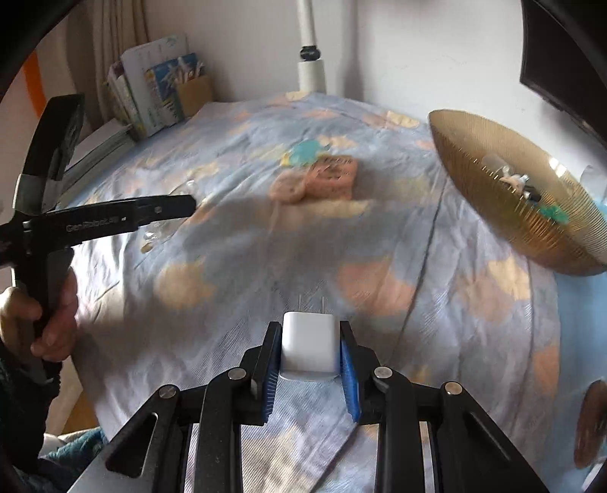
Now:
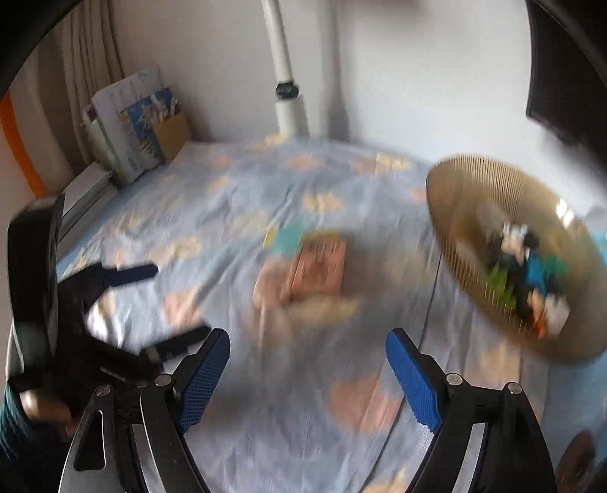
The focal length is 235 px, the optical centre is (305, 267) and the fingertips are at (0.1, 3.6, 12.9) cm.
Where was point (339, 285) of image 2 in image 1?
[351, 185]
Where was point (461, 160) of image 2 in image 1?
[462, 114]
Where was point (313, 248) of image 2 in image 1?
[328, 161]
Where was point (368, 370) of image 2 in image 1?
[379, 256]
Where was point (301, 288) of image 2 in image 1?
[315, 184]
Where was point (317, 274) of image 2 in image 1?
[331, 176]
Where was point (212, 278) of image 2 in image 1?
[227, 187]
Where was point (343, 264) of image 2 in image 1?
[354, 174]
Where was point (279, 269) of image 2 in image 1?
[295, 174]
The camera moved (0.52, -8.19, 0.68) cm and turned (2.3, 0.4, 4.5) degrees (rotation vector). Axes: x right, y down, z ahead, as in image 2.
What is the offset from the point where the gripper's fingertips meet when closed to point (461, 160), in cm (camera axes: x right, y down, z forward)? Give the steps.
Same point in image 1: (462, 114)
Lens distortion: too large to triangulate
Depth ≈ 21.1 cm
Right of the camera ≈ 18.5 cm
Down from the camera ≈ -12.7 cm
Offset = (right, down, depth) − fingertips = (18.5, -12.7, 21.1) − (0.1, 3.6, 12.9) = (18.4, -16.3, 8.2) cm
Is that point where the fingertips would close? no
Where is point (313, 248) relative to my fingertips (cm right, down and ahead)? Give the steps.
Same point in image 1: (328, 161)
Lens distortion: too large to triangulate
Depth ≈ 21.3 cm
Right of the camera = (x − centre x) × depth / focal length = (313 − 305) × 21.3 / 235 = 0.7 cm
Down from the camera = (y − centre y) × depth / focal length = (248 − 267) × 21.3 / 235 = -1.7 cm
Offset = (right, down, depth) − fingertips = (0.7, -1.7, 21.3) − (0.1, 3.6, 12.9) = (0.6, -5.3, 8.4) cm
Is that point where the fingertips would close? no
